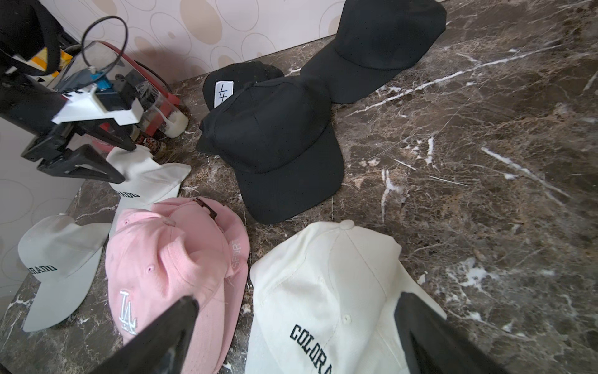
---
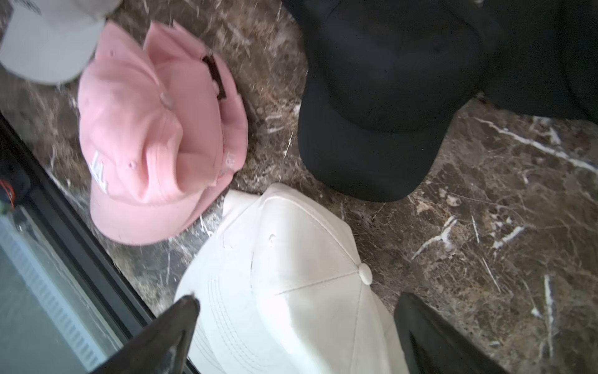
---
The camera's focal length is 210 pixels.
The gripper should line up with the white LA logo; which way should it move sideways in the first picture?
left
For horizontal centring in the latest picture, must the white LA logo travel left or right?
right
